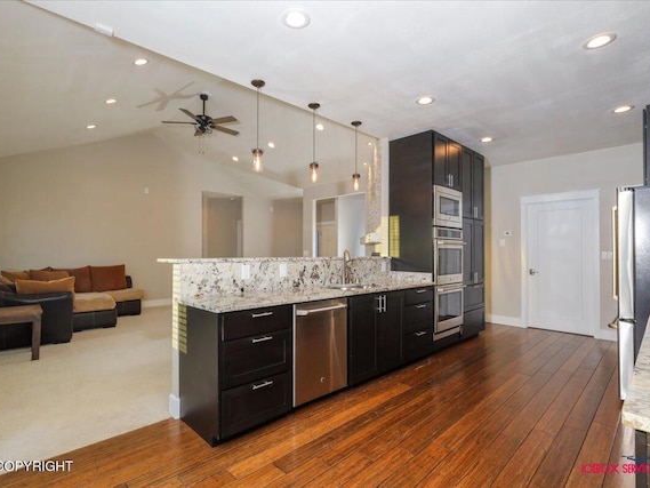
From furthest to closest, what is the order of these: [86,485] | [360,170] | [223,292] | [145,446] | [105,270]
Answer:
1. [105,270]
2. [360,170]
3. [223,292]
4. [145,446]
5. [86,485]

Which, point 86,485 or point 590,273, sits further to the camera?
point 590,273

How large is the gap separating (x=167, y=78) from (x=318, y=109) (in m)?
2.27

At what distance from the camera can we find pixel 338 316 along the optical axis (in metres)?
2.88

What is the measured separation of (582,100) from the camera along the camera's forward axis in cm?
329

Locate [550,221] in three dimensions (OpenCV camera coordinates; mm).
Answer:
(3382, -344, 5377)

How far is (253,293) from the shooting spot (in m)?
2.87

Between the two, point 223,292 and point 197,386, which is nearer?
point 197,386

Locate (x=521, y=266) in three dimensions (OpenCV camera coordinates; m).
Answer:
(3.07, 0.36, 5.58)

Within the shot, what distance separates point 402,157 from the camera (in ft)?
13.9

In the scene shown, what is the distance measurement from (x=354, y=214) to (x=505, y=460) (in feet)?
10.0

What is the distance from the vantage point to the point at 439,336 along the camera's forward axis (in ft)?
13.5

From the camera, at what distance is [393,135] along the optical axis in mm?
4255

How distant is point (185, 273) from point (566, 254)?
530cm

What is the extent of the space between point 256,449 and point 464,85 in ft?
10.3

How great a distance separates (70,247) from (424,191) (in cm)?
651

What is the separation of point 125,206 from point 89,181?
0.78 metres

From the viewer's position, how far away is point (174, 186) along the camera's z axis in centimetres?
789

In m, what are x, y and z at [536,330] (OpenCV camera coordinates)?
(3.13, 1.29, 5.29)

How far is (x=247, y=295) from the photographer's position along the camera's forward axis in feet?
9.02

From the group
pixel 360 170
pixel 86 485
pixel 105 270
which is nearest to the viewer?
pixel 86 485

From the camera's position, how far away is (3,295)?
13.1ft

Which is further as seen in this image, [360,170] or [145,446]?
[360,170]
